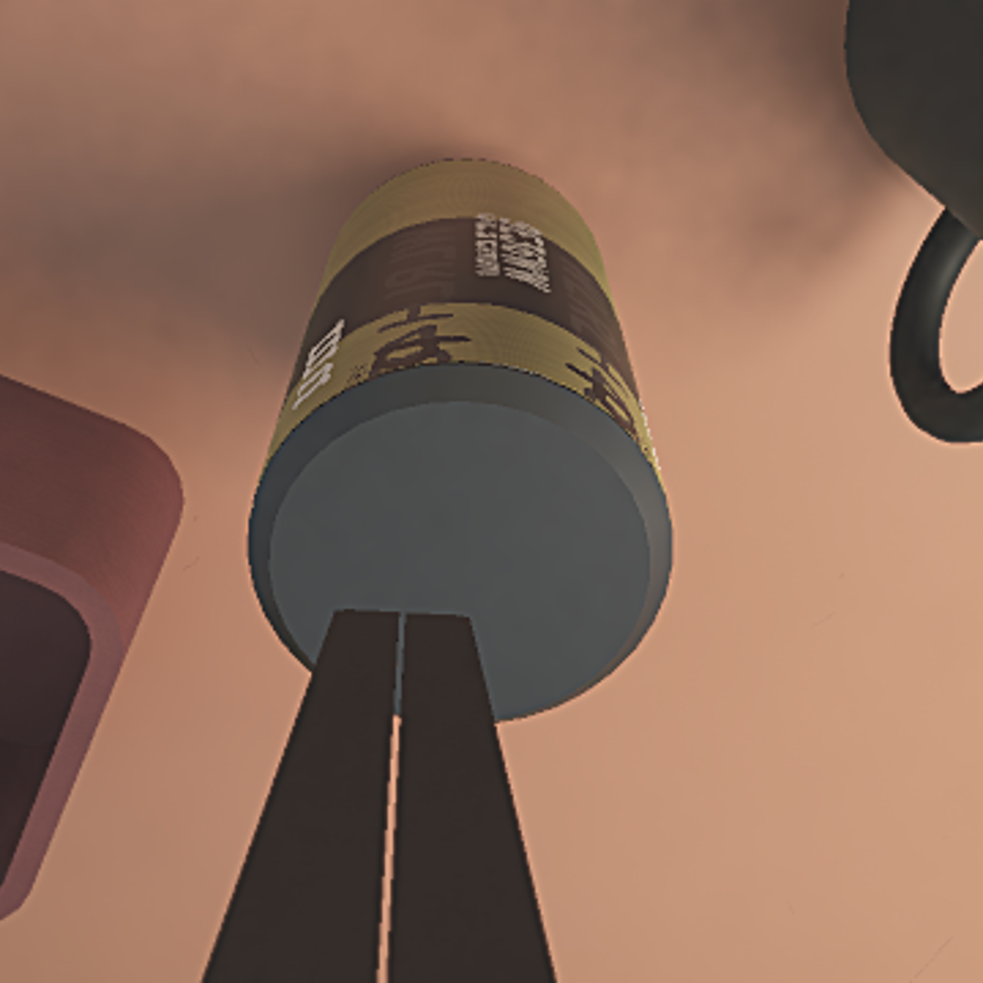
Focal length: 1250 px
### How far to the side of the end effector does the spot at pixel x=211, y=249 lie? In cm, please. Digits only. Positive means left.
5.0

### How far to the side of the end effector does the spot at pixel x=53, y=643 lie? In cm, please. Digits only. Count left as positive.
10.3

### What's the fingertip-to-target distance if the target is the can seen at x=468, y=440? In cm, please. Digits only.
4.7

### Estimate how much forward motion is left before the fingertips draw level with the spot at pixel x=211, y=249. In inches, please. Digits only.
6.7

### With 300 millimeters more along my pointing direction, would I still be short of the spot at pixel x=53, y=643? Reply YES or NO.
NO

